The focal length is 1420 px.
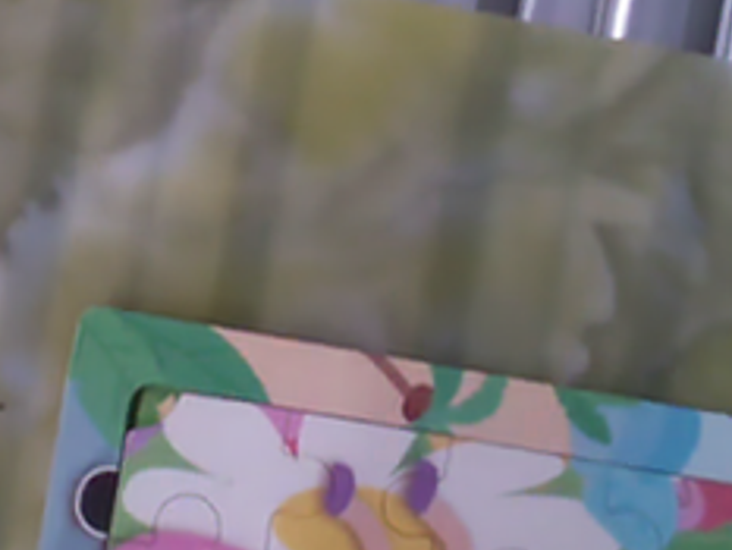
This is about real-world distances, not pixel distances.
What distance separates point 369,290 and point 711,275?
0.066 m

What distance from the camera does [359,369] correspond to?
26.7 cm

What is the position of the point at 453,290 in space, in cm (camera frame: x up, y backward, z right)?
(-0.3, -27.5, 1.7)

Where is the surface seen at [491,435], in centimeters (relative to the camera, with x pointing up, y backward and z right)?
(-3.0, -26.8, 2.4)

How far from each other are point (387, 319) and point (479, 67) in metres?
0.052

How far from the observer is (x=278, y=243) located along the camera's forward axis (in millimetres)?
273

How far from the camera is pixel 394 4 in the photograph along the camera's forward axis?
279 millimetres

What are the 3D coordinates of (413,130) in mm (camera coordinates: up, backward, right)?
(28, -277, 9)

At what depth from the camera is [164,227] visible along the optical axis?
27.1 centimetres

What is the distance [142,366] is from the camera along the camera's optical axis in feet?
0.864

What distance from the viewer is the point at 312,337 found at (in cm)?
27.2

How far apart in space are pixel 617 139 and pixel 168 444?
104 millimetres

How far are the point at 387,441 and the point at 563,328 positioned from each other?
0.041m

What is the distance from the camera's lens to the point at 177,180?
0.891 ft

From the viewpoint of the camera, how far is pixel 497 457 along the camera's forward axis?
0.268 metres

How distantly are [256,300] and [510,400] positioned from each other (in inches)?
2.04

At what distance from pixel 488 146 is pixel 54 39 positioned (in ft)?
0.282

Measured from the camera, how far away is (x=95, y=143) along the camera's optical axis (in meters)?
0.270
